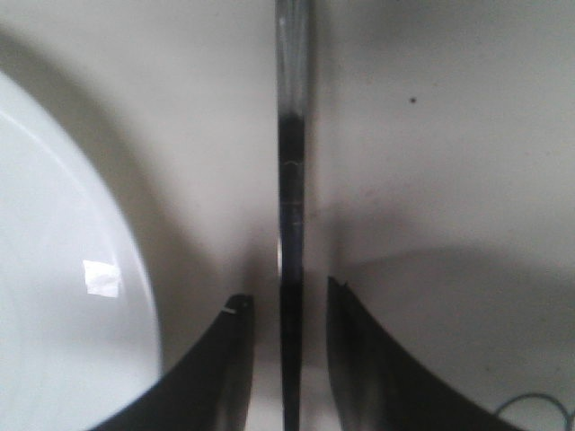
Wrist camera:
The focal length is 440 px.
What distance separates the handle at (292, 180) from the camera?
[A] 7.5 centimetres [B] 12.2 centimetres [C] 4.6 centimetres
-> B
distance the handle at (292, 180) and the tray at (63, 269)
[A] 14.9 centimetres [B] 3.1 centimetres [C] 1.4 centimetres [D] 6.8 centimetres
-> D
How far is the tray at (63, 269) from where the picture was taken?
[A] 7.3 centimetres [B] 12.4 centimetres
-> B
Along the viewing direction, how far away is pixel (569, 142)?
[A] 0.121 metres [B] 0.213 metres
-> A
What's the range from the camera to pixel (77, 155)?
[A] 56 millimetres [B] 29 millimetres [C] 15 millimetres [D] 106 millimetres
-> D
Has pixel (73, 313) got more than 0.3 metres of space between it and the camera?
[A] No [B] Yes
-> A
